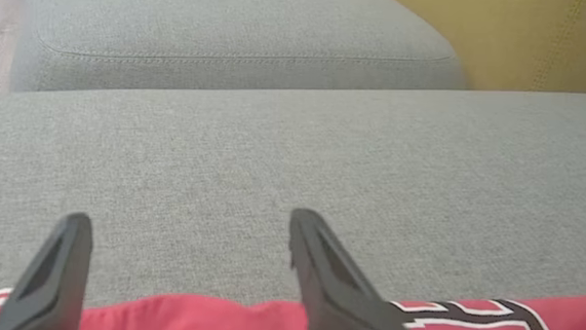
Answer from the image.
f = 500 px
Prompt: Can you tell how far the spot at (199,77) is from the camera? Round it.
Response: From the viewpoint of this photo, the spot at (199,77) is 54 cm away.

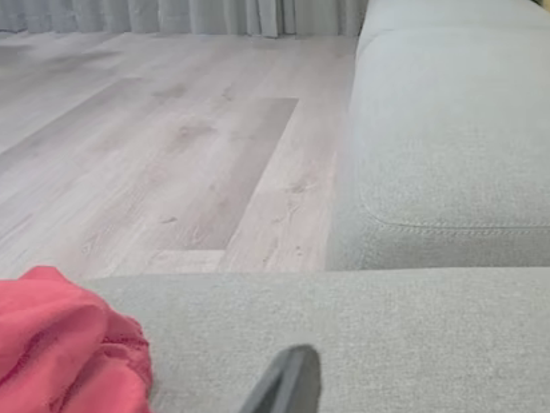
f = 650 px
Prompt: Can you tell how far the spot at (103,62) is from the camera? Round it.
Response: From the viewpoint of this photo, the spot at (103,62) is 321 cm away.

